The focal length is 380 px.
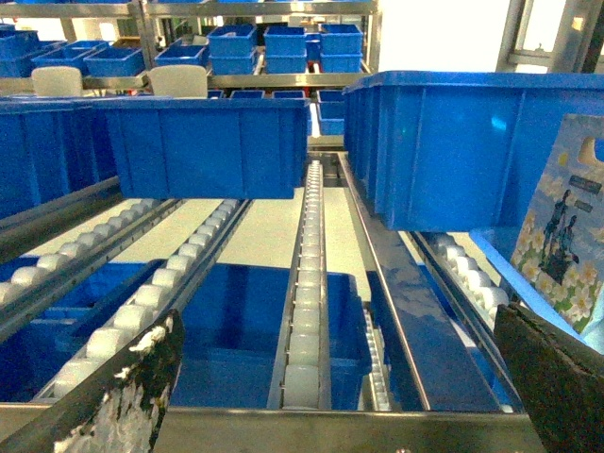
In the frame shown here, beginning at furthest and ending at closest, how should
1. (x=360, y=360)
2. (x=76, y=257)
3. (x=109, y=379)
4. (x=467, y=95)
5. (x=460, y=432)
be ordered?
(x=360, y=360), (x=76, y=257), (x=467, y=95), (x=460, y=432), (x=109, y=379)

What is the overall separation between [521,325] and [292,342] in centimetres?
21.7

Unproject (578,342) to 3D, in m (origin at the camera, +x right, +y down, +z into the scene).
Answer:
(0.057, 0.023, 0.080)

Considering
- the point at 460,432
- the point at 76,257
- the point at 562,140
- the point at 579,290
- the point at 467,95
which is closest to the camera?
the point at 460,432

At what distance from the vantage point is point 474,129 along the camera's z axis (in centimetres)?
39.8

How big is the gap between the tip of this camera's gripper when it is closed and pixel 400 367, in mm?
163

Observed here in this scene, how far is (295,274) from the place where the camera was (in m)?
0.41

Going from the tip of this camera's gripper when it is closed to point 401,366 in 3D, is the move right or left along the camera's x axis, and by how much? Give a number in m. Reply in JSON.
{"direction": "right", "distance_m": 0.049}

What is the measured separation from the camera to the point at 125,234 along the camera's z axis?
585mm

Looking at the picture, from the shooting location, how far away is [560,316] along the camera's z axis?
0.27m

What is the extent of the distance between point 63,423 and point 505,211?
1.498 ft

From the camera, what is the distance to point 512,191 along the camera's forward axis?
422 millimetres

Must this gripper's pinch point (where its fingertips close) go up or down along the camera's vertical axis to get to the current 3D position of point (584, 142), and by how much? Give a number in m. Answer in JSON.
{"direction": "up", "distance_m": 0.091}

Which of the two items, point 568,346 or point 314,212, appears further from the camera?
point 314,212

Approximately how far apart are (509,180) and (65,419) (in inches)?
17.69

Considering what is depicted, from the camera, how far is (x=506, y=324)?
0.10 meters

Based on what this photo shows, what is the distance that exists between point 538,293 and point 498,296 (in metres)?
0.06

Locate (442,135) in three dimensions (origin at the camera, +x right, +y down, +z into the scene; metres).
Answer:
(0.140, -0.104, 0.400)

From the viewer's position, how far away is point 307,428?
192 mm

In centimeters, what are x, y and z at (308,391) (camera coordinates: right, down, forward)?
(-0.1, 10.1, 24.3)

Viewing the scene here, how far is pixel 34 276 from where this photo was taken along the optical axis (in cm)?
40.6

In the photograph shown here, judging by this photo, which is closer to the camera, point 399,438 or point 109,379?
point 109,379

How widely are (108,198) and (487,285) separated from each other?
2.140 ft

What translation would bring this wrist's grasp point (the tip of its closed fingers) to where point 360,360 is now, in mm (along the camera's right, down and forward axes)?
(69, 175, 486)

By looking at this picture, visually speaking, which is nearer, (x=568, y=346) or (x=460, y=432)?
(x=568, y=346)

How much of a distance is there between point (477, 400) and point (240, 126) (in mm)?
547

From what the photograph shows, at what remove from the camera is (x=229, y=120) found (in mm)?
628
